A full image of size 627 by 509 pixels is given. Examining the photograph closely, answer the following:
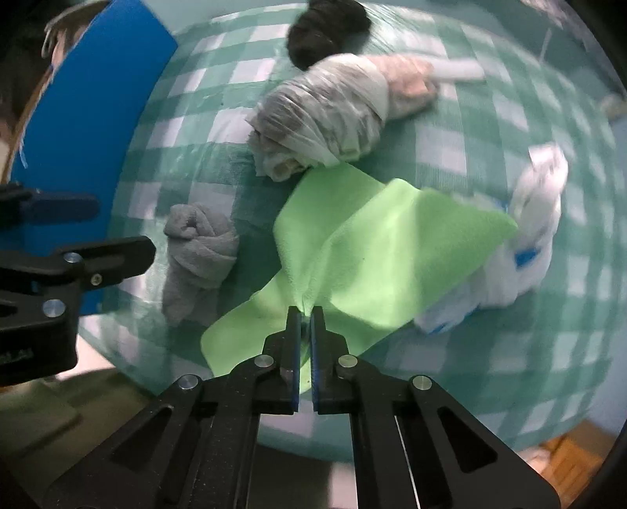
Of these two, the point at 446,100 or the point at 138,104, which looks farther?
the point at 138,104

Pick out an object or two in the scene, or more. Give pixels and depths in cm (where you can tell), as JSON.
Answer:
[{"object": "white plastic bag", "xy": [525, 243]}, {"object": "green checked table cover", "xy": [451, 149], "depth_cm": 9.4}, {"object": "light green cloth", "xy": [392, 243], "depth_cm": 9.9}]

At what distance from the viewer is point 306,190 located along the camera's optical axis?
4.19 inches

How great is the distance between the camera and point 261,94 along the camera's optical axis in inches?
4.49

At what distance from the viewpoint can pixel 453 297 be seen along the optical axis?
0.297 feet

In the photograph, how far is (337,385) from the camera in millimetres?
69

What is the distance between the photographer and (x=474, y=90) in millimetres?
91

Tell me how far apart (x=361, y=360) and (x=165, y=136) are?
0.166 metres

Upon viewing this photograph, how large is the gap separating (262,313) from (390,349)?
0.200 ft

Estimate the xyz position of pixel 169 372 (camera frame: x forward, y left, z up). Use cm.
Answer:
(11.4, 7.9, -7.0)

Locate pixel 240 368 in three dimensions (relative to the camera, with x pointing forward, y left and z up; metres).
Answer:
(0.074, 0.022, -0.039)

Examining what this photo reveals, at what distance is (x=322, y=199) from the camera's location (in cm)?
10.6

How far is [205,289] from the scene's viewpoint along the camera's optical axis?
11.2cm

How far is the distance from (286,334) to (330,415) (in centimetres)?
4.9

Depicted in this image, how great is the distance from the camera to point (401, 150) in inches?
3.88

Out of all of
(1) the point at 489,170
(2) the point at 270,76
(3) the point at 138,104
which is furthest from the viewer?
(3) the point at 138,104

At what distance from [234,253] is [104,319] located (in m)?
0.127

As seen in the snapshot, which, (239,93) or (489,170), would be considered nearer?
(489,170)
